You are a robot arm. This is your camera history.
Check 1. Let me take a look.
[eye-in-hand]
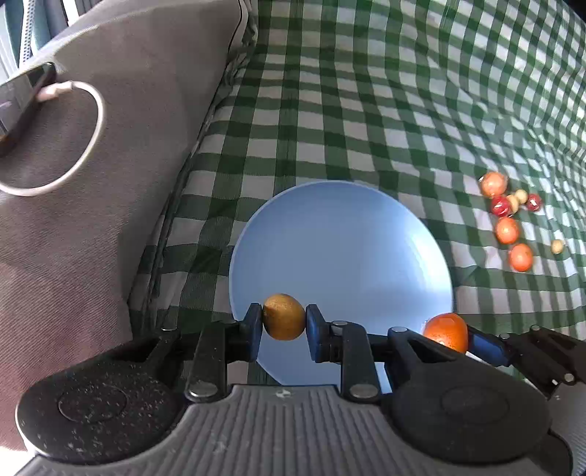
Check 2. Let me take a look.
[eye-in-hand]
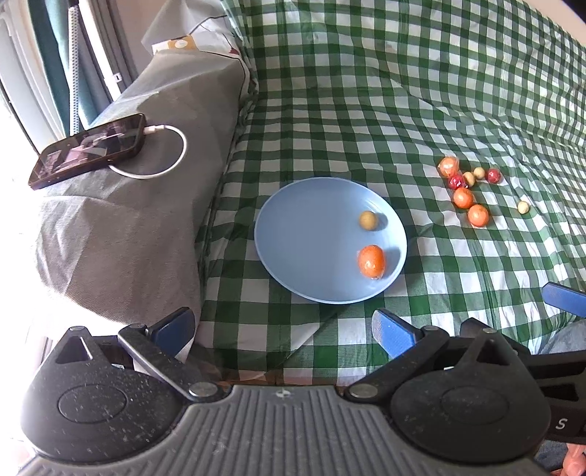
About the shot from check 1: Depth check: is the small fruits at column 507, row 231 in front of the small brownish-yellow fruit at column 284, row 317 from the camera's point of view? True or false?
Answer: false
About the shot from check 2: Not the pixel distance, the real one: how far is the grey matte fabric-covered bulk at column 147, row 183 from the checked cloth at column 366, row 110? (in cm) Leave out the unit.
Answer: 49.9
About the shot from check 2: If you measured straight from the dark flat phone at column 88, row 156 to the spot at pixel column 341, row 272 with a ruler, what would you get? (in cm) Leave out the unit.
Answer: 32.4
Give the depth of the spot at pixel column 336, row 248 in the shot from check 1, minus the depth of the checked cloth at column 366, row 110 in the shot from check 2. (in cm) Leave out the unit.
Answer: -29.9
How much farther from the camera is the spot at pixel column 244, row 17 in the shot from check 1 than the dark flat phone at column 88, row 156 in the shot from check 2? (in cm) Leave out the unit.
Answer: 5.8
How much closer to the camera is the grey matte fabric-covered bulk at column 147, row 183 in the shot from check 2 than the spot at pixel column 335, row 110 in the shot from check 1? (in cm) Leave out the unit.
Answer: 9.6
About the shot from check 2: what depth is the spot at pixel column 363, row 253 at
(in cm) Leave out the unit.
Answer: 31.6
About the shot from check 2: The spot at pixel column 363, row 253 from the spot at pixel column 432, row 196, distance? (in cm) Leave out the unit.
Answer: 20.2
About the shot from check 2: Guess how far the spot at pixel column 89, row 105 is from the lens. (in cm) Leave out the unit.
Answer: 57.2
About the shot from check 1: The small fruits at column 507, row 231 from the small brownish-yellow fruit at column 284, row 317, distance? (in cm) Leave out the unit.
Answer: 32.8
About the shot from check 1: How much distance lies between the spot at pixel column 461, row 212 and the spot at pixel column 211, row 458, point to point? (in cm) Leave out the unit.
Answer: 35.7
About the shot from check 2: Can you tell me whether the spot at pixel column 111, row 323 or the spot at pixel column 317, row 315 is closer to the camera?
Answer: spot at pixel column 111, row 323
